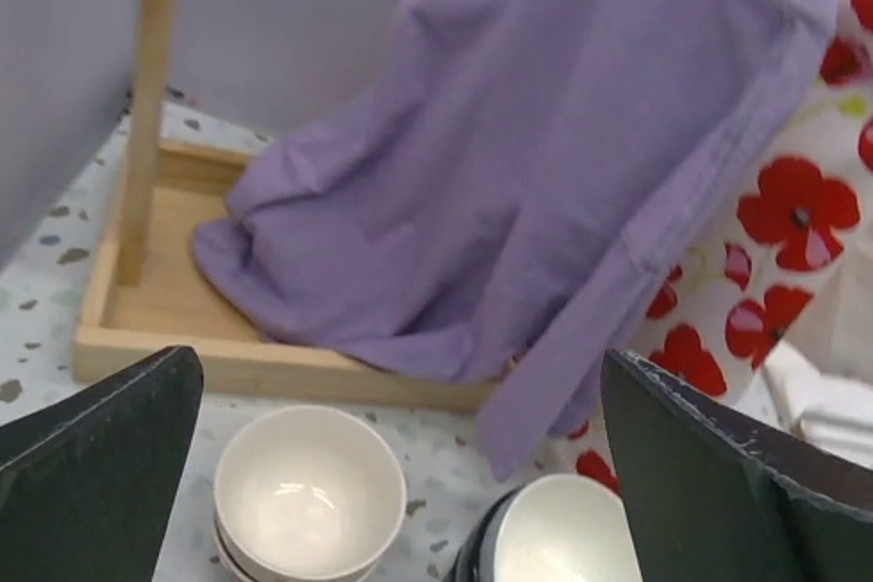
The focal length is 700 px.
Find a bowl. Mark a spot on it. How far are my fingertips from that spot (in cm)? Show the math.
Where the fingertips would meet: pixel (399, 369), depth ≈ 14.8 cm
Bowl: pixel (309, 488), depth ≈ 47.0 cm
Ahead = object depth - fingertip depth = 47.0 - 14.8 = 32.2 cm
Right of the fingertips ≈ -7.9 cm
Down from the fingertips ≈ 13.4 cm
Total distance = √(ahead² + right² + down²) = √(32.2² + (-7.9)² + 13.4²) = 35.8 cm
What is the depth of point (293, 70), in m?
0.756
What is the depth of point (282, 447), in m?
0.458
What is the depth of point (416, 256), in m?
0.550
